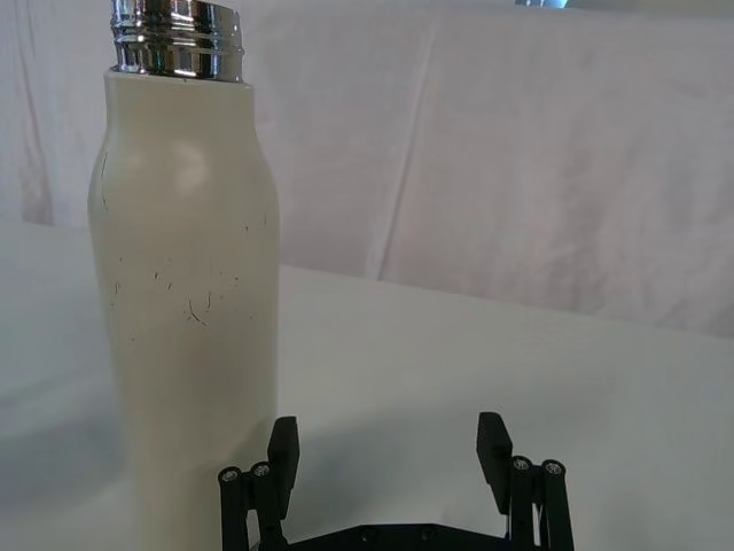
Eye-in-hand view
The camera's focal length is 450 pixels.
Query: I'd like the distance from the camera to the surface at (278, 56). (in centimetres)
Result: Approximately 52.9 cm.
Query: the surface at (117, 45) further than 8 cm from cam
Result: Yes.
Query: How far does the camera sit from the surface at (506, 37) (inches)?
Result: Approximately 18.5 in.
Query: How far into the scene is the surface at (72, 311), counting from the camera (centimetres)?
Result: Approximately 41.1 cm.
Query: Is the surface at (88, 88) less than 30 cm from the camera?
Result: No.
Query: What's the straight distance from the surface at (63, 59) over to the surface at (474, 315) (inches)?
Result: Approximately 24.6 in.
